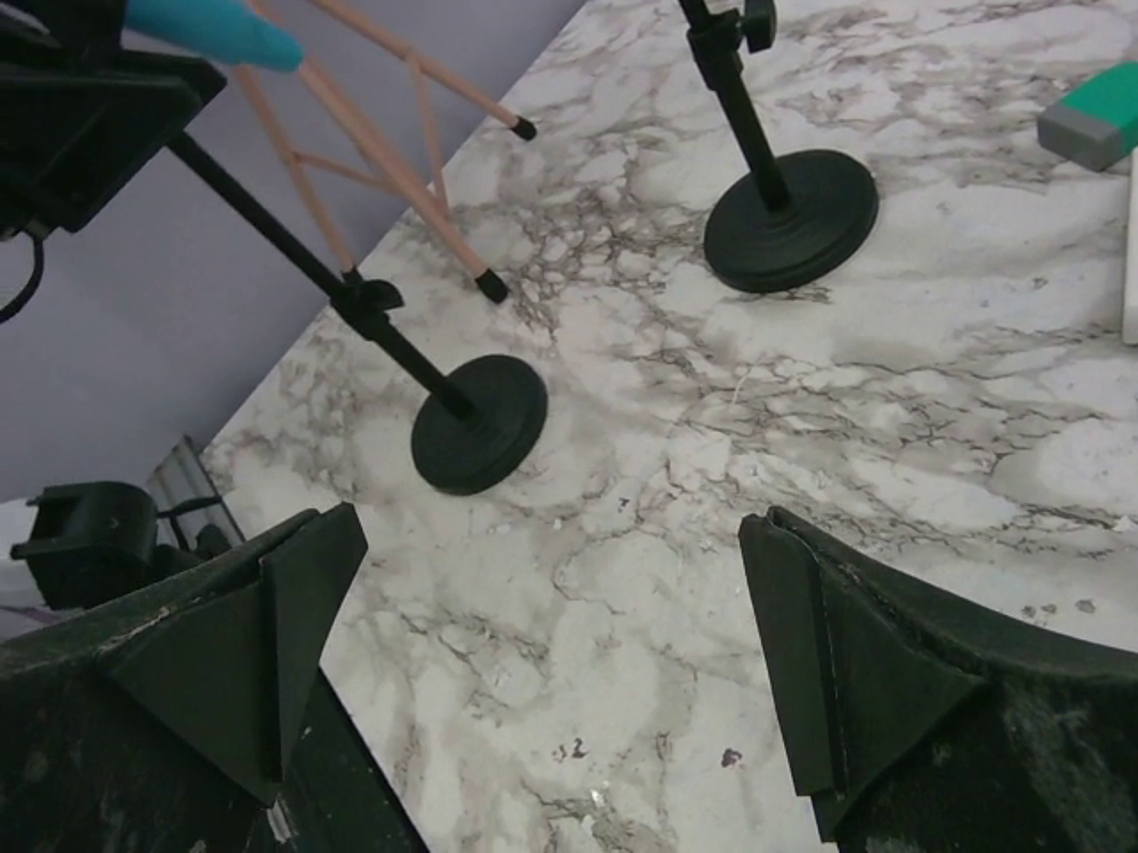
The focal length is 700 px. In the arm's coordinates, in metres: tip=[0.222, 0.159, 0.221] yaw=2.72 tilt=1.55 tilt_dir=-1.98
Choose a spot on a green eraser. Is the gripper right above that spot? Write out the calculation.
Green eraser: at (1089, 128)
Where the gripper would land: (819, 745)
Error right in the picture ≈ 0.207 m
Error up in the picture ≈ 0.261 m
Picture right, in the arm's axes = (cos(yaw), sin(yaw)) = (cos(2.72), sin(2.72)) = (-0.912, 0.409)
Picture up, in the arm's axes = (-sin(yaw), cos(yaw)) = (-0.409, -0.912)
Move = error right · picture right + error up · picture up = 0.207 · (-0.912, 0.409) + 0.261 · (-0.409, -0.912) = (-0.296, -0.153) m
Goal = tip + move = (0.222, 0.159) + (-0.296, -0.153) = (-0.074, 0.006) m
Length of the move = √((-0.296)² + (-0.153)²) = 0.333 m
Lined up (within 0.02 m)? 0.333 ≥ 0.02, so no
